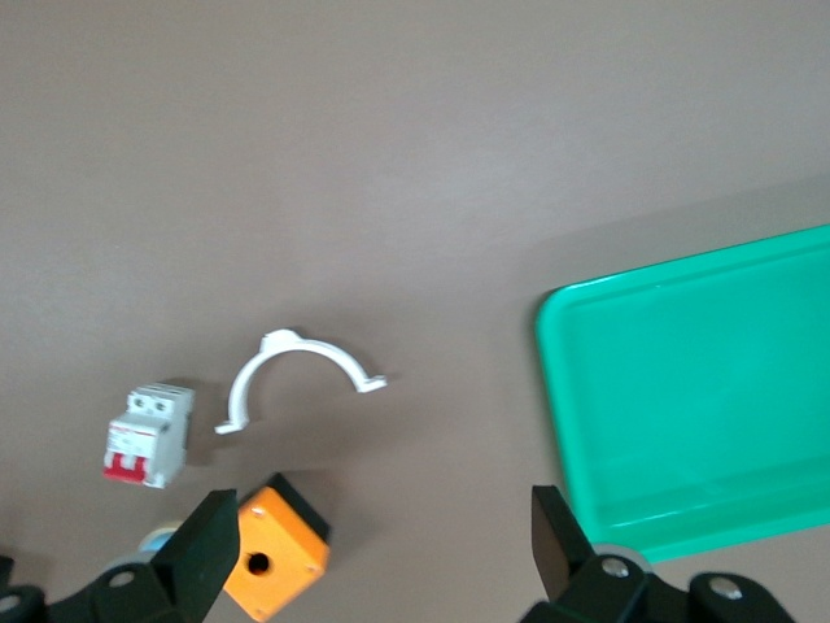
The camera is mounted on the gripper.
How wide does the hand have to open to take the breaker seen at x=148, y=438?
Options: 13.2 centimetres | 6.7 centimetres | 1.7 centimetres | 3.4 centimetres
6.7 centimetres
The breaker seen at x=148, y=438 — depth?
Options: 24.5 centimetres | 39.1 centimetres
39.1 centimetres
